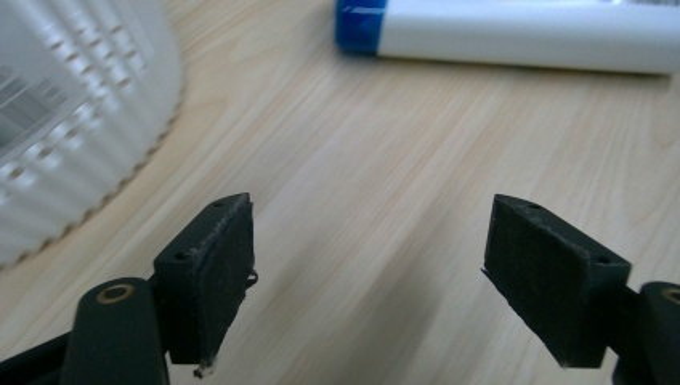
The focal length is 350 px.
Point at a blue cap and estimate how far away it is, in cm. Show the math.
Position in the image: (355, 32)
Edges: (337, 21), (380, 27)
Apparent size = sqrt((380 - 337)^2 + (27 - 21)^2) = 43 px
Physical size ≈ 1.9 cm
Distance = focal length * physical size / apparent size = 350 * 1.9 / 43 = 15.5 cm
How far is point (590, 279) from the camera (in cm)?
6.4
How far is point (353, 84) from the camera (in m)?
0.163
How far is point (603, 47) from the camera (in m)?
0.145
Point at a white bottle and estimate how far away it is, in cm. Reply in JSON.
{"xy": [570, 34], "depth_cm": 14.1}
